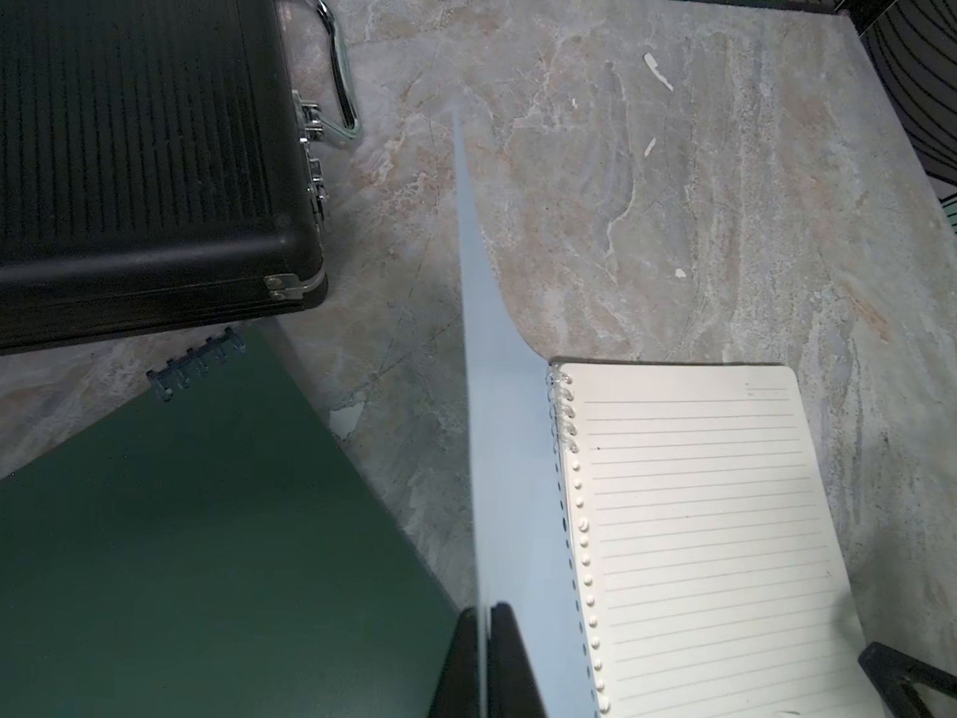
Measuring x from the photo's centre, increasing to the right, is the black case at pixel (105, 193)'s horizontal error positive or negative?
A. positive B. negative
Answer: B
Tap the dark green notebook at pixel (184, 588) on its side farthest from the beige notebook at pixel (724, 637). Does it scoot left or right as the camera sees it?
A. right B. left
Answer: A
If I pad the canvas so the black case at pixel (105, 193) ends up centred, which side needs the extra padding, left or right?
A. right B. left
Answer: B
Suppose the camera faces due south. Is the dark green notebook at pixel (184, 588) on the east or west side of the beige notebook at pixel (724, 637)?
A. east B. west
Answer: A
